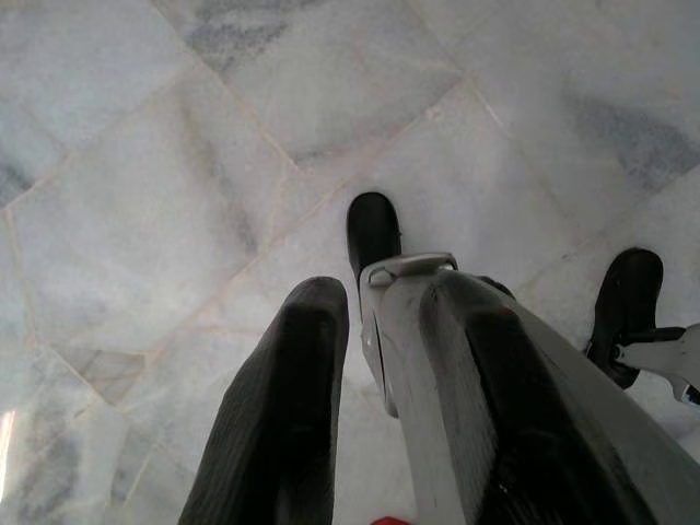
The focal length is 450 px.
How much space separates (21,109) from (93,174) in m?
0.136

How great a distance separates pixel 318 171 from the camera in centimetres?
62.9

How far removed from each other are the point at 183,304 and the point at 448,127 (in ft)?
1.517

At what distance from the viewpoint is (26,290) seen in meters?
0.670

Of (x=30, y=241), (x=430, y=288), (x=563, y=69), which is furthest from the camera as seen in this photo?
(x=30, y=241)

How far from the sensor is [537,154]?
2.026ft

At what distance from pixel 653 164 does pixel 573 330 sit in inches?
10.17

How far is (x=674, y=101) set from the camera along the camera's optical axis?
0.602 meters

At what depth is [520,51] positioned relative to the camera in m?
0.598

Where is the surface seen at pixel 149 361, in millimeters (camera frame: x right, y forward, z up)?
(-311, 674, -151)

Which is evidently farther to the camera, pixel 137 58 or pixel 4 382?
pixel 4 382

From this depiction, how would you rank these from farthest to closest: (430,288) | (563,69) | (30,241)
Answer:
(30,241) > (563,69) > (430,288)

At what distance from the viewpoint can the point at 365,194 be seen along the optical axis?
0.624 m

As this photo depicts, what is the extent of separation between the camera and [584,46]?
595 millimetres

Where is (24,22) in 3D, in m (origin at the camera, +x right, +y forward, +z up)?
(-0.460, 0.621, 0.336)

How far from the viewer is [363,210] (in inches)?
24.20

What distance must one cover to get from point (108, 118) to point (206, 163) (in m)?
0.154

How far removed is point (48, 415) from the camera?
694mm

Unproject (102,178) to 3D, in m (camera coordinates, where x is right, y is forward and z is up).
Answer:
(-0.366, 0.645, 0.121)

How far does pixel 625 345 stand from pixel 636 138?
0.944ft

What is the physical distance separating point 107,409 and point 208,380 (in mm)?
170

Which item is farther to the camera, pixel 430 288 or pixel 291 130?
pixel 291 130

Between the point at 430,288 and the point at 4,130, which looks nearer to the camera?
the point at 430,288
